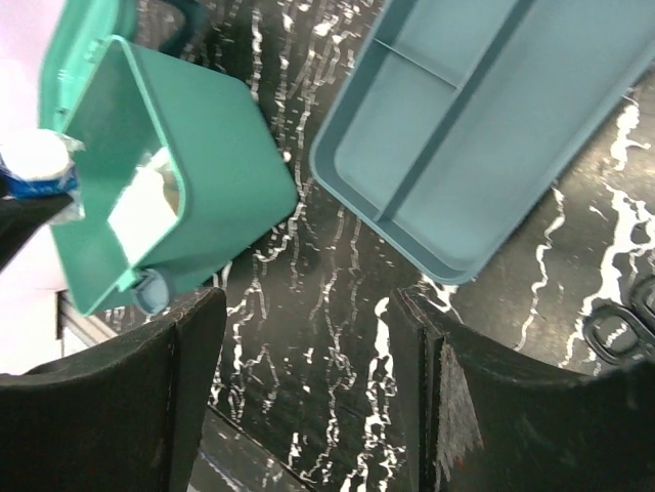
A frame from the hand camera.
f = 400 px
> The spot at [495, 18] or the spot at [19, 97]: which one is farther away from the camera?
the spot at [19, 97]
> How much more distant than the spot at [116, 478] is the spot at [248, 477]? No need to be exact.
approx. 38 cm
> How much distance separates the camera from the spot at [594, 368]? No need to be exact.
approx. 24 cm
